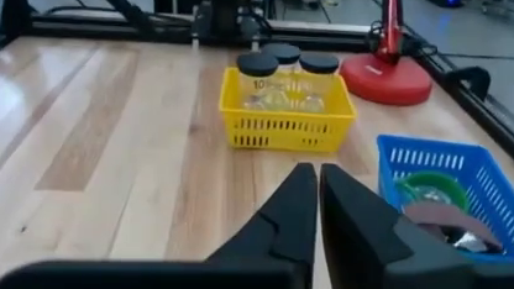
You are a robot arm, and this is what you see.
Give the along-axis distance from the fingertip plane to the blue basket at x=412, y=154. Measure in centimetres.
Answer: 27.6
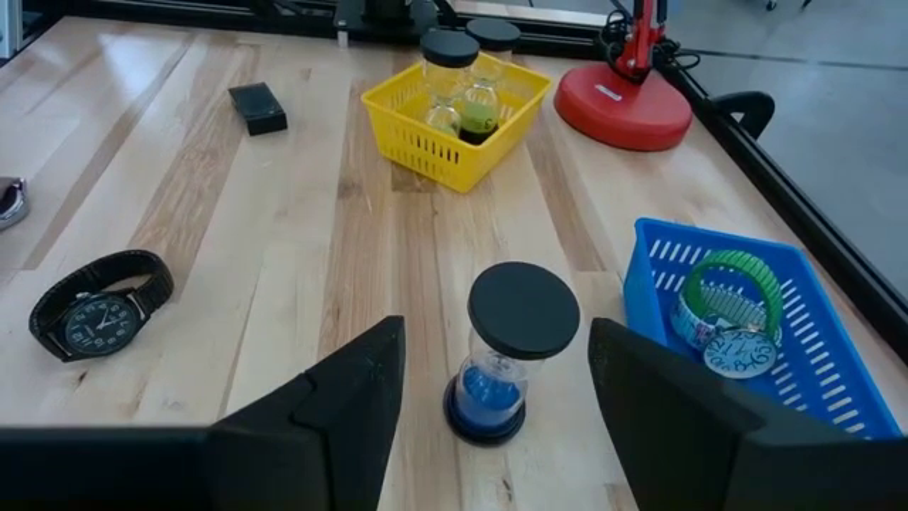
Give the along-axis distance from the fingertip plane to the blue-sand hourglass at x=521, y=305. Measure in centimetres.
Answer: 7.3
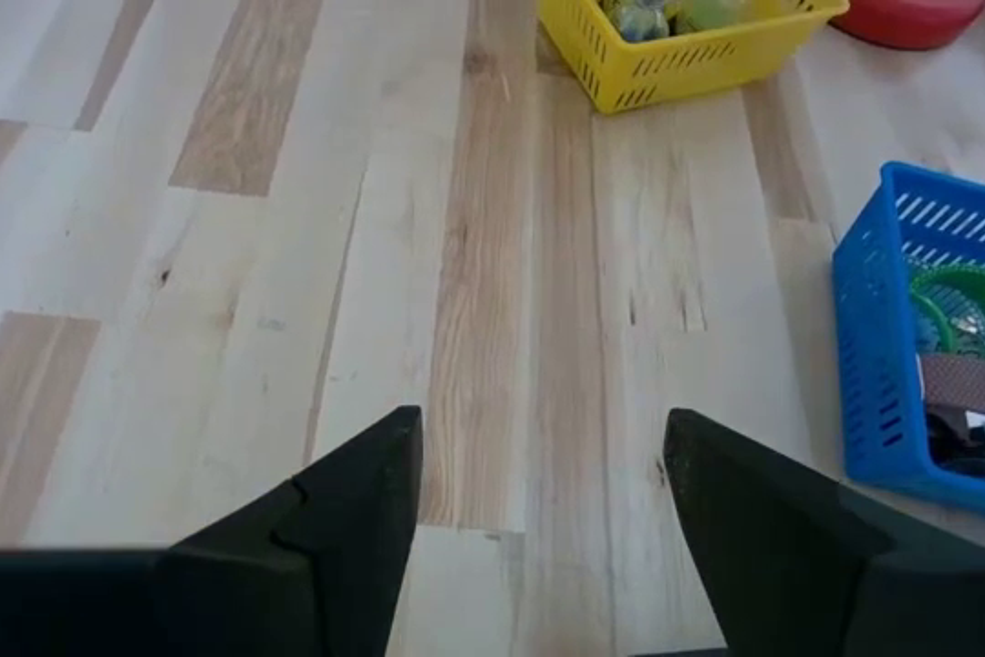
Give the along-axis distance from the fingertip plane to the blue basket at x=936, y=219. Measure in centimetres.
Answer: 19.7
